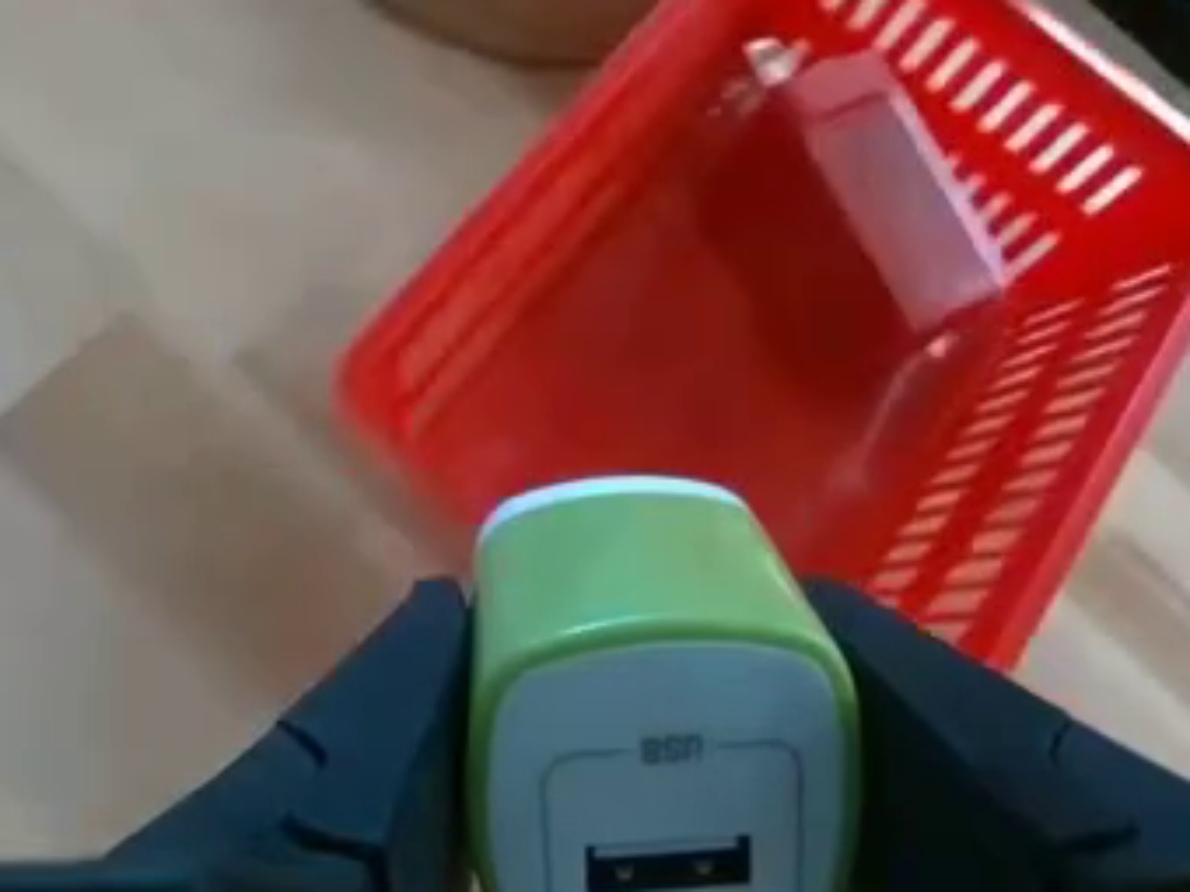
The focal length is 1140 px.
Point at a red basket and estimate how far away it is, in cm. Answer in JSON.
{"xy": [505, 390], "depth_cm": 23.5}
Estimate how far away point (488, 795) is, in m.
0.08
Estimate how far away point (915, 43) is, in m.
0.24
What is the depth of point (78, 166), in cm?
23.2
